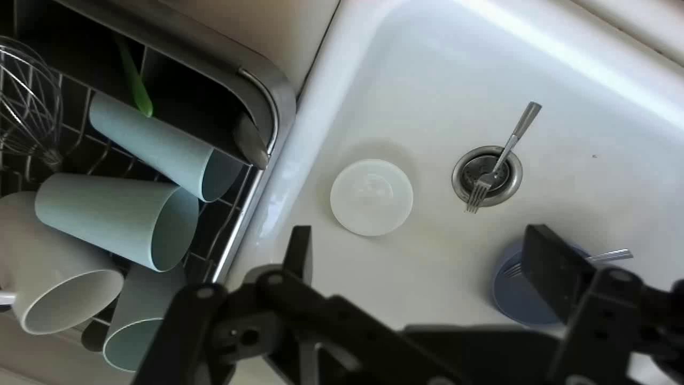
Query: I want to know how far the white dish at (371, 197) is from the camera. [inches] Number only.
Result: 25.7
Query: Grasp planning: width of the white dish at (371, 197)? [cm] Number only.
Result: 13.8
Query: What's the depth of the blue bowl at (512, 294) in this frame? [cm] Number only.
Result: 68.8
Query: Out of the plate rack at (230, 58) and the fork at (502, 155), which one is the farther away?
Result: fork
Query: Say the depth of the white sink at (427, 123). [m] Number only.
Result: 0.627
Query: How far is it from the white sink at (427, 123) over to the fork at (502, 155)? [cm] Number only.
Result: 13.5
